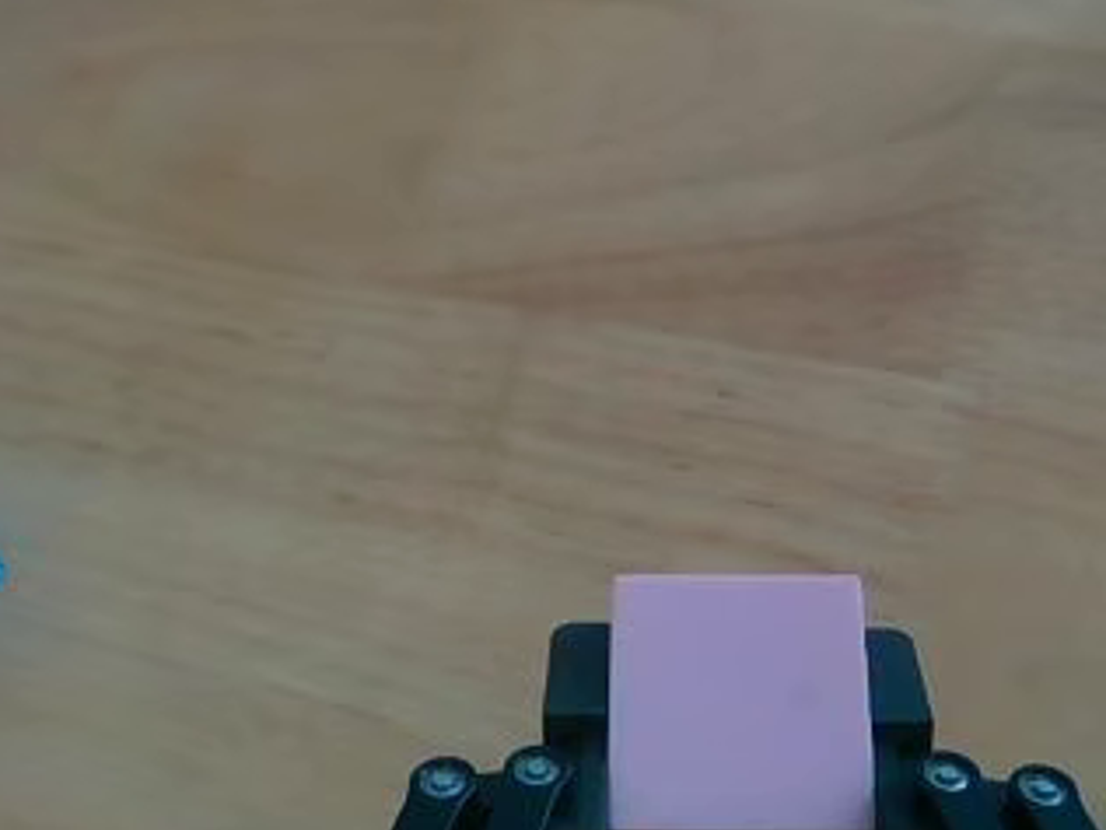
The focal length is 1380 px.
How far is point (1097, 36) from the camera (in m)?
0.26
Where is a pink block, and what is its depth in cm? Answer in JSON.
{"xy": [736, 670], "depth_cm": 15.7}
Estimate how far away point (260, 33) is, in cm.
30.0
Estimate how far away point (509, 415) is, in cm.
24.0
